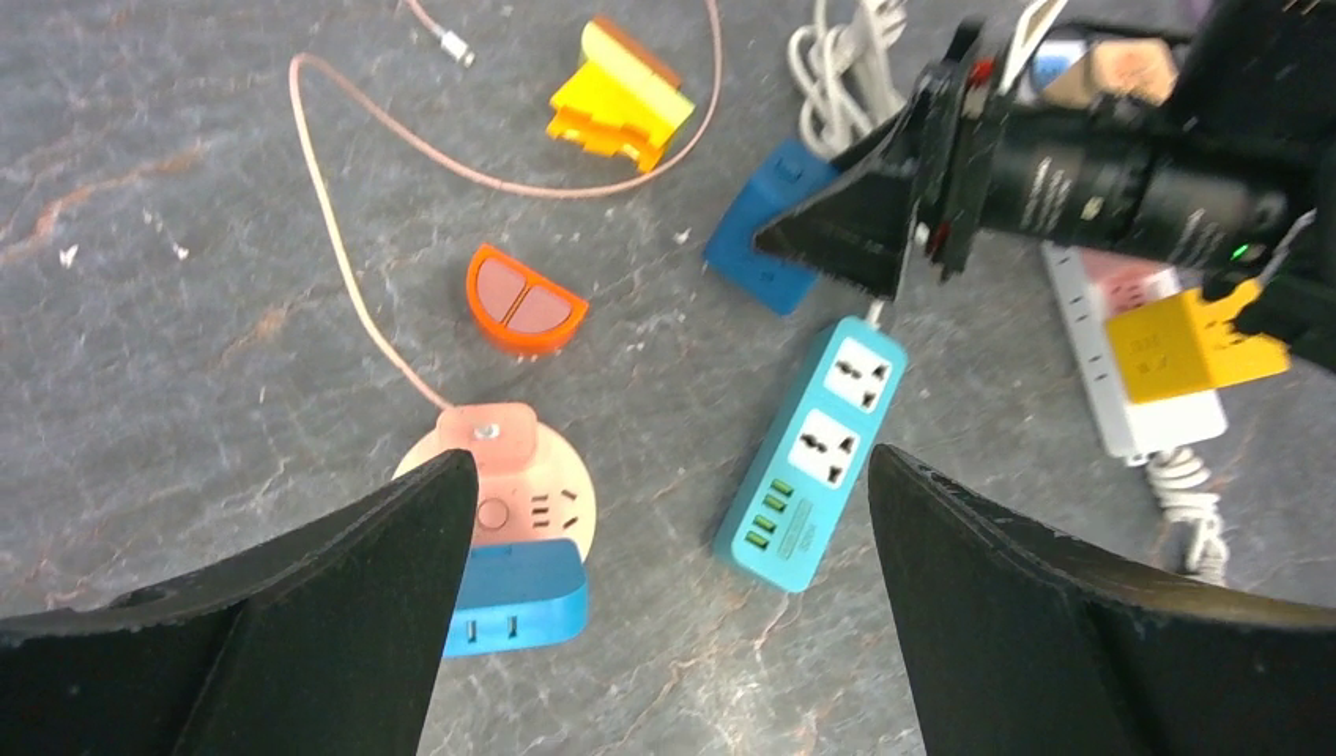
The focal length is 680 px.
Estimate, in the real 3D scene, the distance from the free white outlet at <823, 449> to the yellow cube at <1180, 350>.
A. 0.225m B. 0.133m
A
What width must the gripper clear to close on the free white outlet at <823, 449>?
A. 0.086m B. 0.054m C. 0.034m
C
If I'm looking through this camera, how far away is the yellow cube at <1180, 350>?
A. 0.604m B. 0.174m C. 0.399m D. 0.264m
C
